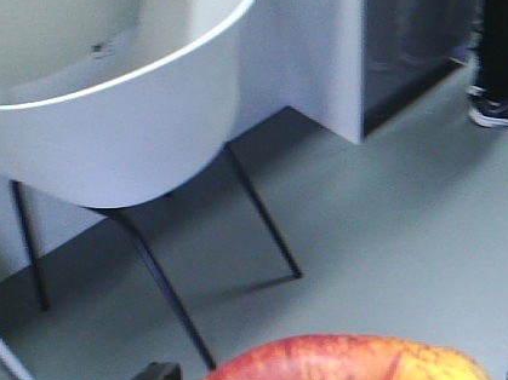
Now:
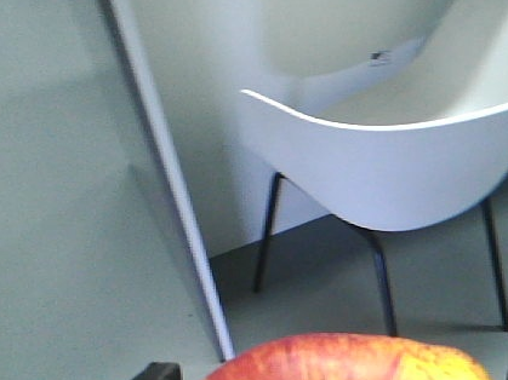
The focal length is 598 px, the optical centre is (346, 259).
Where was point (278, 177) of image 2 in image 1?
[16, 186]
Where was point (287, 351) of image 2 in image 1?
moved
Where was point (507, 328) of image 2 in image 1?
[298, 275]
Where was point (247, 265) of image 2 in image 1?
[32, 286]
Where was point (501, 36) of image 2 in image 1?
[198, 6]
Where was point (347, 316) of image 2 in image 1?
[147, 306]
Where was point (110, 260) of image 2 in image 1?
out of view
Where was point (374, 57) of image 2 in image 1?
[95, 49]
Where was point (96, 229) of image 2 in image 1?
out of view
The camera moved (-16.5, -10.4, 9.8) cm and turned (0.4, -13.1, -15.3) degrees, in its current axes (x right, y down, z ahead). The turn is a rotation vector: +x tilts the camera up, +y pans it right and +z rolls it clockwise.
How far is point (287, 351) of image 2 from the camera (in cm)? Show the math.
Same point in image 1: it moved, so can't triangulate
Depth by eye ≈ 10.5 cm
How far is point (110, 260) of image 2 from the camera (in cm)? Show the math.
Same point in image 1: out of view, so can't triangulate
Depth by eye ≈ 159.0 cm
